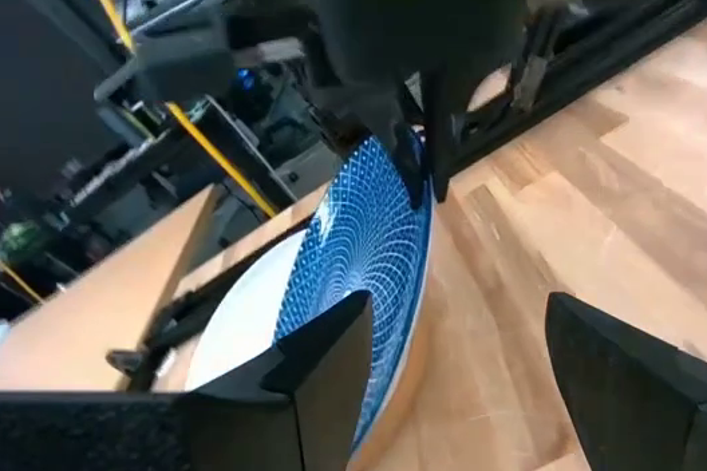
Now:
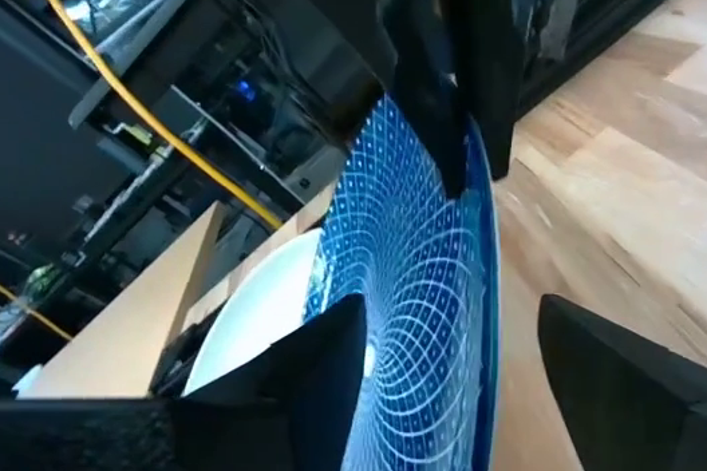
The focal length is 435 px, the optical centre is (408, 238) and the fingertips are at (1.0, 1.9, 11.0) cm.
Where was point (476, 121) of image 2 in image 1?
[431, 174]
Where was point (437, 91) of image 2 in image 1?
[411, 154]
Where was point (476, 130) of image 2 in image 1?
[430, 179]
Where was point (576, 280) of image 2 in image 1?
[510, 281]
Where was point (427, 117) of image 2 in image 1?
[405, 168]
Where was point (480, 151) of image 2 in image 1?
[430, 191]
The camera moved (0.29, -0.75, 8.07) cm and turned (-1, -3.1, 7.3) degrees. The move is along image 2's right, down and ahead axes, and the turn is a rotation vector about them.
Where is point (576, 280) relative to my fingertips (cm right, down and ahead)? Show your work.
Same point in image 1: (510, 281)
Lens distortion: small
Corrected for the turn = (510, 281) rotated by (1, 3.1, -7.3) degrees = (539, 259)
Parallax in x = 539 − 576 = -37 px
Pixels from centre = 539 − 408 = 131 px
Depth = (focal length × move right − pixels from centre × move ahead) / parallax = (435 × 0.29 − 131 × 8.07) / (-37) = (126.15 − 1057.17) / (-37) = -931.02 / (-37) = 25.2 cm
Right of the camera = (x − centre x) × depth / focal length = (576 − 408) × 25.2 / 435 = 9.7 cm
Down from the camera = (y − centre y) × depth / focal length = (280 − 238) × 25.2 / 435 = 2.4 cm
From the fingertips = (right, down, depth) − fingertips = (9.7, 2.4, 25.2) − (1.0, 1.9, 11.0) = (8.7, 0.5, 14.2) cm
Is that point where the fingertips would close? no
